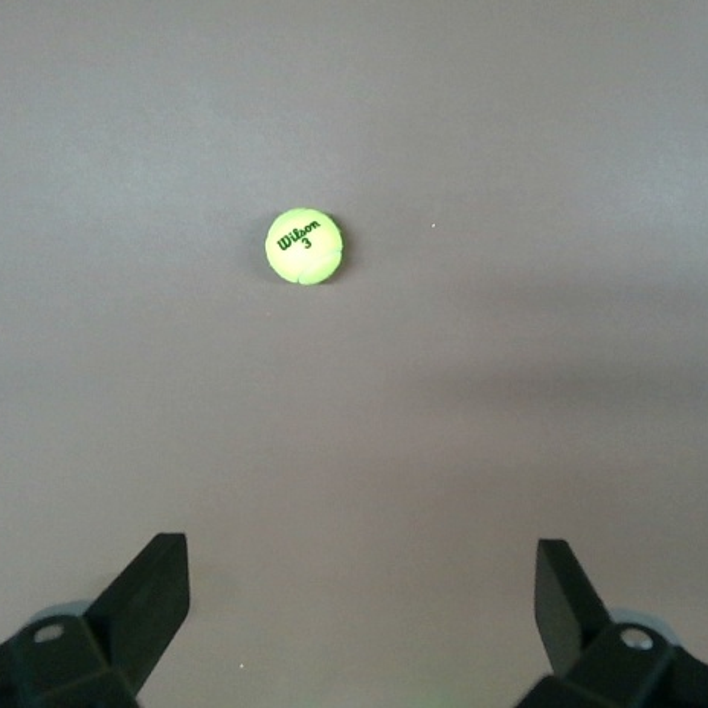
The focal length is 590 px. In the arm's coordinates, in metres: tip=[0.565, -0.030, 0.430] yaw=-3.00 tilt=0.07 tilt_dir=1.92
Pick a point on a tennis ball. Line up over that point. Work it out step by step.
Tennis ball: at (305, 243)
Spot straight below the gripper: (383, 342)
Offset right in the picture: about -0.065 m
Offset up in the picture: about 0.098 m
Picture right, in the arm's axes = (cos(yaw), sin(yaw)) = (cos(-3.00), sin(-3.00)) = (-0.990, -0.141)
Picture up, in the arm's axes = (-sin(yaw), cos(yaw)) = (0.141, -0.990)
Move = offset right * picture right + offset up * picture up = -0.065 * (-0.990, -0.141) + 0.098 * (0.141, -0.990) = (0.078, -0.088) m
New position = tip + move = (0.565, -0.030) + (0.078, -0.088) = (0.643, -0.118) m
Distance to move = sqrt(0.078^2 + (-0.088)^2) = 0.118 m
Lined up already (within 0.02 m)? 0.118 >= 0.02, so no
